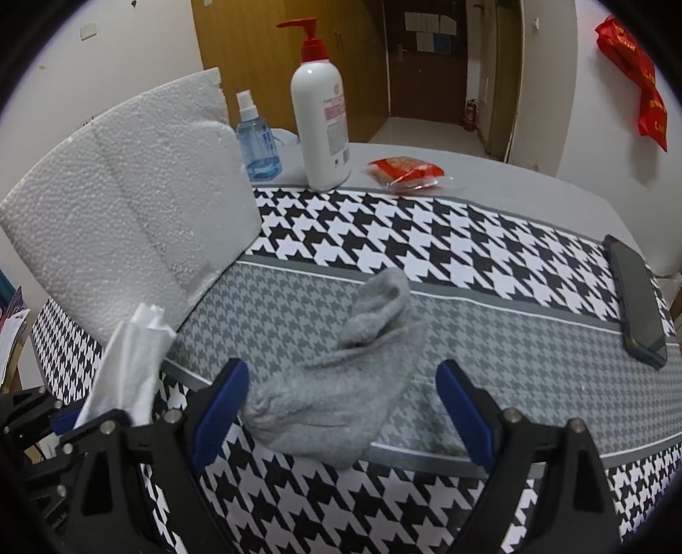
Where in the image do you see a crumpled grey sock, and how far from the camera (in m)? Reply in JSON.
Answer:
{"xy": [341, 384], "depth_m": 0.123}

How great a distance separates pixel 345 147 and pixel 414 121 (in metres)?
3.495

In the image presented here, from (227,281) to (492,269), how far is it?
21.6cm

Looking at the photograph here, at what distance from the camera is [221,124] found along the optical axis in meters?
0.150

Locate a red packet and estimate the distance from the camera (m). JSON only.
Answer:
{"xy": [405, 171], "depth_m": 0.249}

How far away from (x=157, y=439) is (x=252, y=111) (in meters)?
0.337

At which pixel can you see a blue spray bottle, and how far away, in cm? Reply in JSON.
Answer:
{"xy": [256, 141], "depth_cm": 28.6}

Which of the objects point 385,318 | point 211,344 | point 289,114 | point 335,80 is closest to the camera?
point 385,318

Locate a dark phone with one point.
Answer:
(637,298)

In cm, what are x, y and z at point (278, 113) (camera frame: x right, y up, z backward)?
(-33.9, 95.0, -114.3)

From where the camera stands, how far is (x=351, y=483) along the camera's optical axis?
0.105m

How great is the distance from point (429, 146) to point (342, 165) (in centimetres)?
250.3

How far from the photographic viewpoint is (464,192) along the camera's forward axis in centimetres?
25.5

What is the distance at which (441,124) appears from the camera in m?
2.792

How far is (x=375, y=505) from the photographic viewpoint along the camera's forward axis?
96 millimetres

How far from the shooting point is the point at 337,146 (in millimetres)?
249

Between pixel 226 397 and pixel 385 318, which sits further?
pixel 385 318

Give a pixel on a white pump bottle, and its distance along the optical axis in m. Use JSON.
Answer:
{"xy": [322, 111], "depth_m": 0.207}

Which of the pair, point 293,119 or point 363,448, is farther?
point 293,119

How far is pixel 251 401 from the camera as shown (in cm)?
11.3

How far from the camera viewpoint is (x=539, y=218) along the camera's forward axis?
0.727 ft

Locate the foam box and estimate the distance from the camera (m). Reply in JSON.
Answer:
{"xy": [128, 213], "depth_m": 0.111}

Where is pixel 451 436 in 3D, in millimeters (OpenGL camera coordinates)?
(58, -78, -114)
